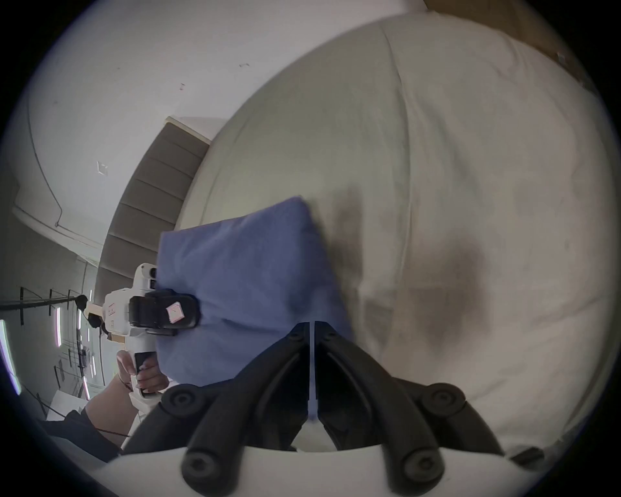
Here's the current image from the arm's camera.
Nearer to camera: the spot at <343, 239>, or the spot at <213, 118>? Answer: The closer one is the spot at <343, 239>.
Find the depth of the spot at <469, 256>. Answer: The depth is 8.8cm.
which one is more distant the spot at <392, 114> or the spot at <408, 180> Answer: The farther one is the spot at <392, 114>.
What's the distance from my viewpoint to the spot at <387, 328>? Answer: Estimated at 10.9cm.
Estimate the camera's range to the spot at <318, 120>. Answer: 22.9cm or so.
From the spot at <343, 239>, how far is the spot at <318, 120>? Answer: 19.9cm
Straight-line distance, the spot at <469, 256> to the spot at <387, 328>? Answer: Roughly 7.2cm in a straight line.
